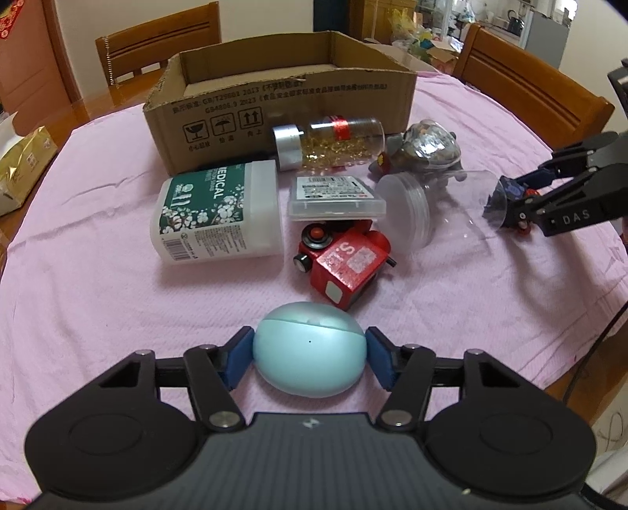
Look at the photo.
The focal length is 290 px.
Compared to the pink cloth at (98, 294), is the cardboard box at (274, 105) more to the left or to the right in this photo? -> right
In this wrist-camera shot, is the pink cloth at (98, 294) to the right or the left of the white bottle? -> left
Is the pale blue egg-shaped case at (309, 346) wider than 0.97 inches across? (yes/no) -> yes
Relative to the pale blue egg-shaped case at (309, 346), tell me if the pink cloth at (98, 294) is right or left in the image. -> left
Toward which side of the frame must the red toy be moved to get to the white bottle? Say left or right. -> left
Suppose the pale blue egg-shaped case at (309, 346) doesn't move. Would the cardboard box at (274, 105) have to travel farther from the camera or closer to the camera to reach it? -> closer
